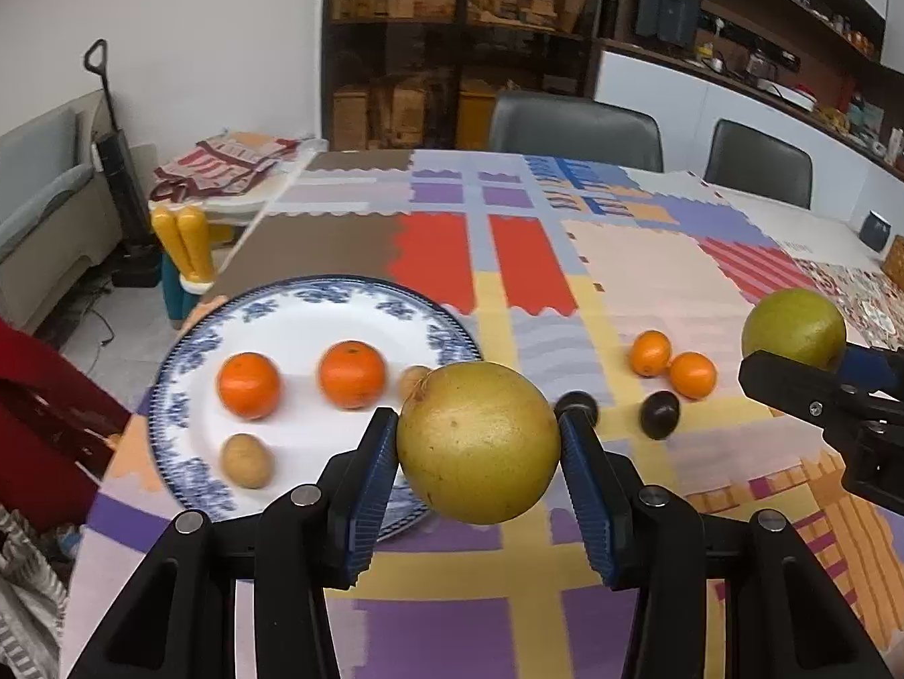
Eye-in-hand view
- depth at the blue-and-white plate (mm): 280
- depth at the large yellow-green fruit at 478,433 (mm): 103
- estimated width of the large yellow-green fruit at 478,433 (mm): 46
